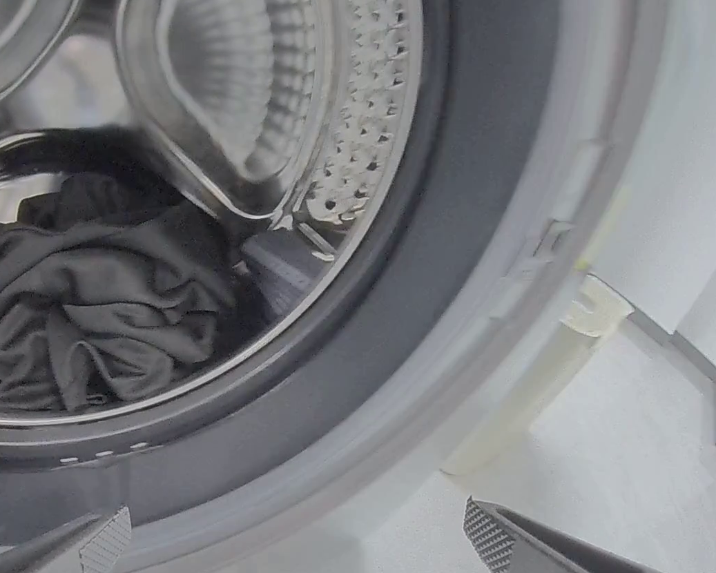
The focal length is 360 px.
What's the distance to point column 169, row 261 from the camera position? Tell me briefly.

0.196 m from the camera.

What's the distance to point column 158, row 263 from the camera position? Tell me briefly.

0.191 m from the camera.

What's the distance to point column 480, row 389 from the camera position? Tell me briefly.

0.221 m from the camera.

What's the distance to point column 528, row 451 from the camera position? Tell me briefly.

0.710 m from the camera.

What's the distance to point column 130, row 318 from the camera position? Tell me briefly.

0.176 m from the camera.

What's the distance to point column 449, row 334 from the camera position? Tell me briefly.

0.149 m from the camera.

